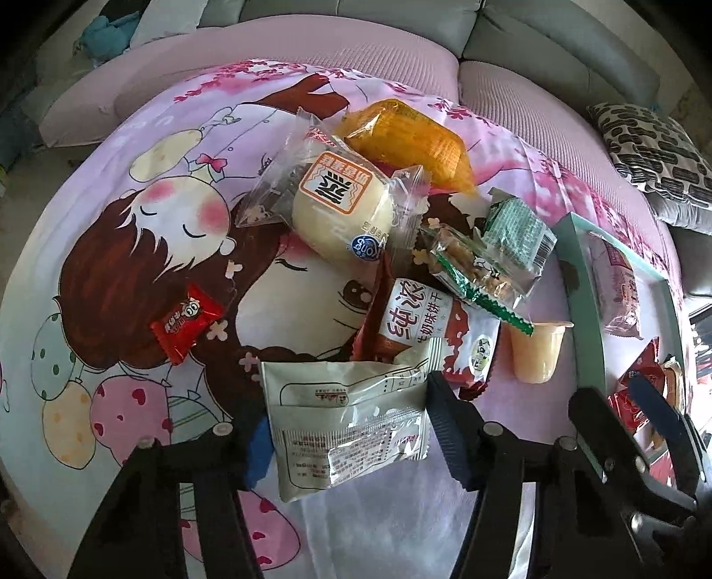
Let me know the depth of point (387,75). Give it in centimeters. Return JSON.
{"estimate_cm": 29.5}
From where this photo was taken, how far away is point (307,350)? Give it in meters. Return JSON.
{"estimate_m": 0.136}
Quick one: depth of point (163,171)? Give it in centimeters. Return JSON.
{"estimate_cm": 15.2}
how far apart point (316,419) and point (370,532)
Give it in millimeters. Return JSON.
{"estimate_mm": 83}
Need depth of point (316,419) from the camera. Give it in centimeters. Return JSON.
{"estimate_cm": 8.5}
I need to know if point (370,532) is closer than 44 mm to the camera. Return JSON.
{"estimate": false}
